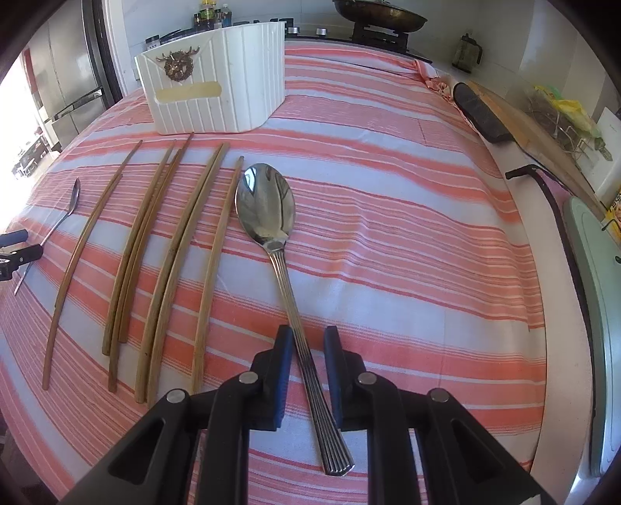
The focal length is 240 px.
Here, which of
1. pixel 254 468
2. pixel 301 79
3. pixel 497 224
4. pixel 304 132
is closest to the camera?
pixel 254 468

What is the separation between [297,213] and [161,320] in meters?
0.119

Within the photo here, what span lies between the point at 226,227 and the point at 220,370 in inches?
3.83

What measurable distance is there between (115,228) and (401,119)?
351 millimetres

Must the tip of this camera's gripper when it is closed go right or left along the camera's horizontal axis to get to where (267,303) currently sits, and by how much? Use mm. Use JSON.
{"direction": "left", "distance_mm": 24}

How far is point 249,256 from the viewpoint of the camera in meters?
0.152

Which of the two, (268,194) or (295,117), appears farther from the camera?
(295,117)

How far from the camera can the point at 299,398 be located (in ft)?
0.366

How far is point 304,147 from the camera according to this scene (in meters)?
0.212

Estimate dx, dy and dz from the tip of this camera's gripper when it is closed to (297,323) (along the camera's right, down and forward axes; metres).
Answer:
(-0.006, -0.006, 0.002)

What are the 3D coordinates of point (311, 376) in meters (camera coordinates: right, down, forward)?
(0.003, 0.057, 0.117)

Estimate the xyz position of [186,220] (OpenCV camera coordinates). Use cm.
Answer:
(-9.3, -3.7, 16.5)

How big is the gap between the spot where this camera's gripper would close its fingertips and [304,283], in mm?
31

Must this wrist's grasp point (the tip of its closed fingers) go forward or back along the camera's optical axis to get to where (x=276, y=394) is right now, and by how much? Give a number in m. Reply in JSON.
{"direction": "back", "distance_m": 0.060}

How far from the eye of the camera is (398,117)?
0.259 m

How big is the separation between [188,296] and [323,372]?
93mm

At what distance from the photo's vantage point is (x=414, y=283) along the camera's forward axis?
14.4cm

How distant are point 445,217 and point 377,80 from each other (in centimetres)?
38.6

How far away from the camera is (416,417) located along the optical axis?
0.060 m

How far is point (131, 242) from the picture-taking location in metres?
0.153

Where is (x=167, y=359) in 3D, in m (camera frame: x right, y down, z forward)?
(-0.082, 0.054, 0.116)

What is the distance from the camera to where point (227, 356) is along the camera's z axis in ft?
0.396

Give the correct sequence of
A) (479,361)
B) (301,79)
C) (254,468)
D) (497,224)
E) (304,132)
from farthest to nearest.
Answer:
(301,79), (304,132), (497,224), (479,361), (254,468)

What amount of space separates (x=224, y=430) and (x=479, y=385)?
0.484 ft

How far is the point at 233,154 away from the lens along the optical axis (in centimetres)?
20.6

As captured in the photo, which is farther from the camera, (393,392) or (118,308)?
(118,308)

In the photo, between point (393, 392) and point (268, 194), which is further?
point (268, 194)
